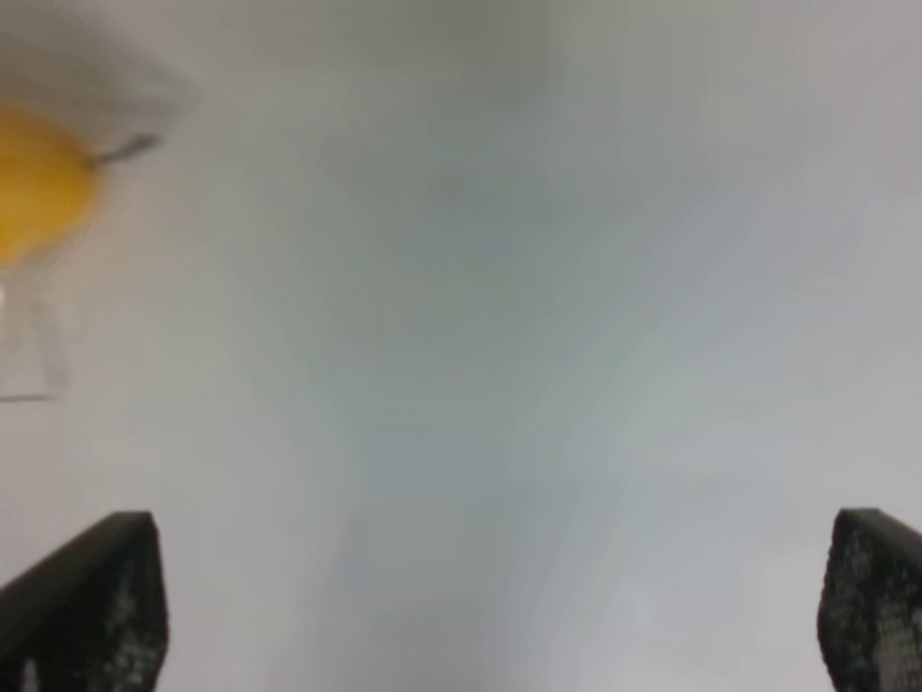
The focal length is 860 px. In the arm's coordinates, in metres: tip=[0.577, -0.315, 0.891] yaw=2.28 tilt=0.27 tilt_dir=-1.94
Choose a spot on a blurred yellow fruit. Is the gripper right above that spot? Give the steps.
Blurred yellow fruit: pixel (39, 195)
Going straight down, the gripper lands at: (536, 368)
Gap right in the picture ≈ -0.152 m
Gap up in the picture ≈ 0.056 m
Picture right, in the arm's axes = (cos(yaw), sin(yaw)) = (cos(2.28), sin(2.28)) = (-0.651, 0.759)
Picture up, in the arm's axes = (-sin(yaw), cos(yaw)) = (-0.759, -0.651)
Move = gap right × picture right + gap up × picture up = -0.152 × (-0.651, 0.759) + 0.056 × (-0.759, -0.651) = (0.056, -0.152) m
New position = tip + move = (0.577, -0.315) + (0.056, -0.152) = (0.633, -0.467) m
Length of the move = √(0.056² + (-0.152)²) = 0.162 m
Lined up (within 0.02 m)? 0.162 ≥ 0.02, so no
